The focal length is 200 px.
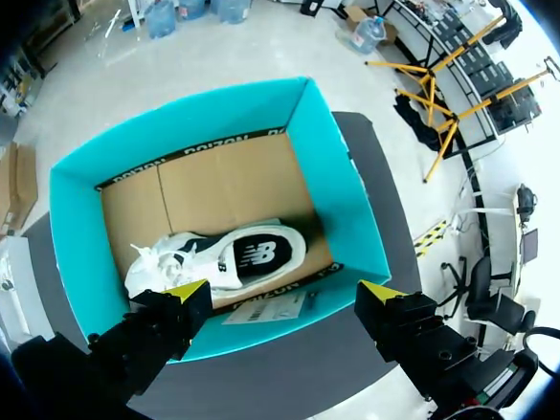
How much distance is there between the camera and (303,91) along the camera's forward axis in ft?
0.85

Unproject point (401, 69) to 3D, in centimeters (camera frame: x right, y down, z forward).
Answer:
(122.0, -143.9, 141.0)

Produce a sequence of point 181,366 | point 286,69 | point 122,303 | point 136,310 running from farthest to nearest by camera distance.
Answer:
point 286,69, point 181,366, point 122,303, point 136,310

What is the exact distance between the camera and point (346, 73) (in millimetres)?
1443

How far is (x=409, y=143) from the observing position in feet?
4.88

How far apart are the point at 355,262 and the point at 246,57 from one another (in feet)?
5.39

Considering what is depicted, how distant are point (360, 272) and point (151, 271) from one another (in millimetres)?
299

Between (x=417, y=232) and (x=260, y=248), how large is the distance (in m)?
1.59

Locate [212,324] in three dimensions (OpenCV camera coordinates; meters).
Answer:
(-0.095, 0.161, 0.241)

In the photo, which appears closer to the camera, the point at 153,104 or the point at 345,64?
the point at 153,104

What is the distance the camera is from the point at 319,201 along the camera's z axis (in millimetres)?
342

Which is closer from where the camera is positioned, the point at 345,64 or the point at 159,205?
the point at 159,205

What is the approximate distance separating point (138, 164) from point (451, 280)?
242.8 cm

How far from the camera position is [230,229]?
0.33m

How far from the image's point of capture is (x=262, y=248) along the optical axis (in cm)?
29.5

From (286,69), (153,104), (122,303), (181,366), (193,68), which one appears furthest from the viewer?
(286,69)

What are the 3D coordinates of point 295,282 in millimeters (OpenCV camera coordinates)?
(26, 125, 334)

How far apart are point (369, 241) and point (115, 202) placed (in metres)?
0.43

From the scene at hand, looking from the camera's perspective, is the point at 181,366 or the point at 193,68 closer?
the point at 181,366

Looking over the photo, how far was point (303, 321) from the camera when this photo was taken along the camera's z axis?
189 millimetres

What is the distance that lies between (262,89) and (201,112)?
8.6 centimetres

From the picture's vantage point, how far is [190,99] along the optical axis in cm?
20.0

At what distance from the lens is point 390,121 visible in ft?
4.82
